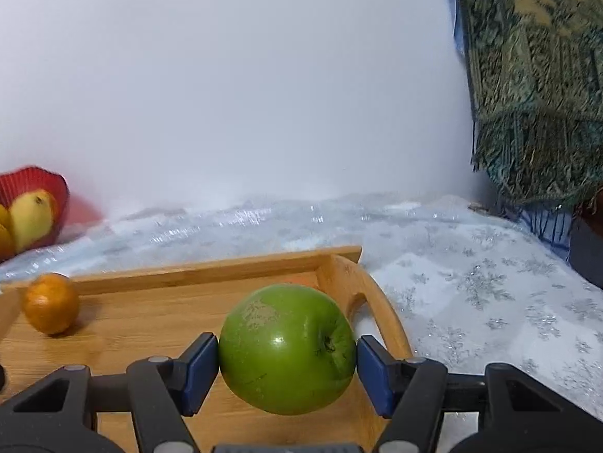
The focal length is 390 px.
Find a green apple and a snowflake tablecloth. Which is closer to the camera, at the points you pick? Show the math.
Green apple: at (288, 348), depth ~ 11.9 cm
Snowflake tablecloth: at (526, 301), depth ~ 29.7 cm
Depths: 11.9 < 29.7
Closer: green apple
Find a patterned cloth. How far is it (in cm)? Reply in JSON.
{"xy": [572, 57], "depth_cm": 46.7}
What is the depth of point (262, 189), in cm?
67.5
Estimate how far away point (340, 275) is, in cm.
30.8
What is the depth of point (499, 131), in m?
0.510
